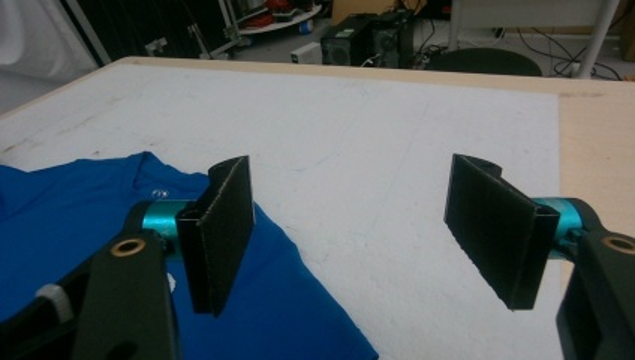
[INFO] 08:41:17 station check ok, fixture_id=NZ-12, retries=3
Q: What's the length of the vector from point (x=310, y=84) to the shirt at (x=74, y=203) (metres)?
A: 0.316m.
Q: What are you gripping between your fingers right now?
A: Nothing, the gripper is open and empty.
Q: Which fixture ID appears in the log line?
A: The fixture ID in the log line is NZ-12.
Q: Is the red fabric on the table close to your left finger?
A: The fabric near my left finger is blue, not red.
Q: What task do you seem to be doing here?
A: I seem to be handling a piece of clothing on a table, perhaps to fold or flatten it.
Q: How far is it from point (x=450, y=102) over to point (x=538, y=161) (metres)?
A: 0.121m.
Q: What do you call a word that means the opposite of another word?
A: An antonym
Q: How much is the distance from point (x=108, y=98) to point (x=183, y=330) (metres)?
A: 0.499m.
